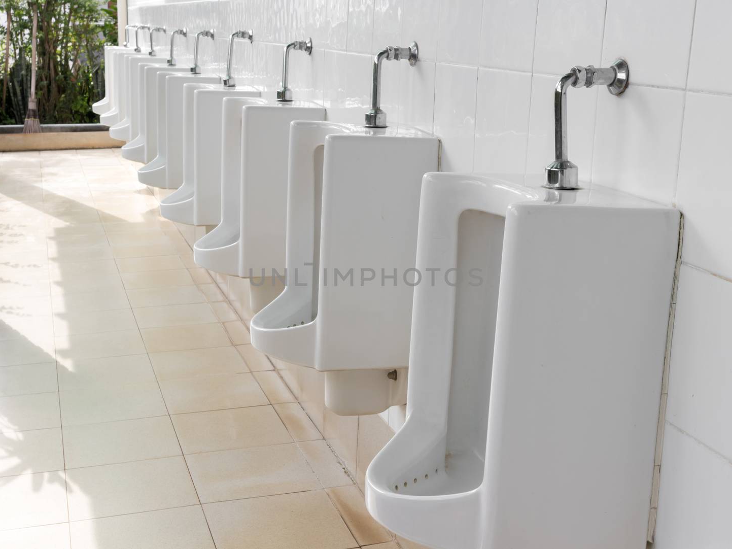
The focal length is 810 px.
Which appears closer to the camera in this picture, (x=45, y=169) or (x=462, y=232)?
(x=462, y=232)

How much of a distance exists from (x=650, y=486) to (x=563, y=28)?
0.71m

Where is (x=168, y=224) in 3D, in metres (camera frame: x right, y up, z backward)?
(-1.28, 0.32, -5.22)

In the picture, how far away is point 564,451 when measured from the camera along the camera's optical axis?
3.46ft

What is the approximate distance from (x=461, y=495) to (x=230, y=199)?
161cm

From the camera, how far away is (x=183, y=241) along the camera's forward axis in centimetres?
484

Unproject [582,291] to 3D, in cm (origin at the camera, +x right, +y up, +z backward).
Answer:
(27, -2, -102)

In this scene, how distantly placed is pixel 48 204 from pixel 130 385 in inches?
126

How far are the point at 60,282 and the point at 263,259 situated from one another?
2206mm

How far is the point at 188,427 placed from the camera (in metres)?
2.62

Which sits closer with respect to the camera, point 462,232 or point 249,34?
point 462,232

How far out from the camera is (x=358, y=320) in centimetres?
170

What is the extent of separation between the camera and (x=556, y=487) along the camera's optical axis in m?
1.06

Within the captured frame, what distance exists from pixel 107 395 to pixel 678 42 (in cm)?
233

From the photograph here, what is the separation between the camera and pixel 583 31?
1.23 m

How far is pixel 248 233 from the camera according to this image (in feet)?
7.18

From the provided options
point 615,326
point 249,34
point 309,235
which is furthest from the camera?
point 249,34

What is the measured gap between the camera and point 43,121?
8.47 m

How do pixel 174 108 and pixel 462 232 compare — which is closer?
pixel 462 232

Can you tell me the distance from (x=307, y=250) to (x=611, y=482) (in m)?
1.00

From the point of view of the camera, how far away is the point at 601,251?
102 cm

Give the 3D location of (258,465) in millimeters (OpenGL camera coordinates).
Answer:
(-321, -569, -2411)

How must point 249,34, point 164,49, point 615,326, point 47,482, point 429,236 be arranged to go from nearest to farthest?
point 615,326, point 429,236, point 47,482, point 249,34, point 164,49
